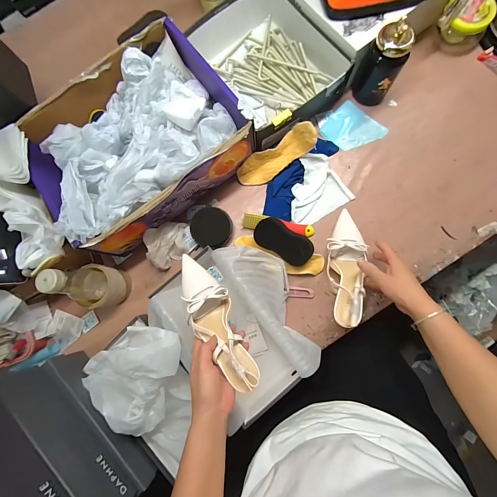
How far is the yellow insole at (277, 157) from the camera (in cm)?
57.6
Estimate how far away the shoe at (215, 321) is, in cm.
43.4
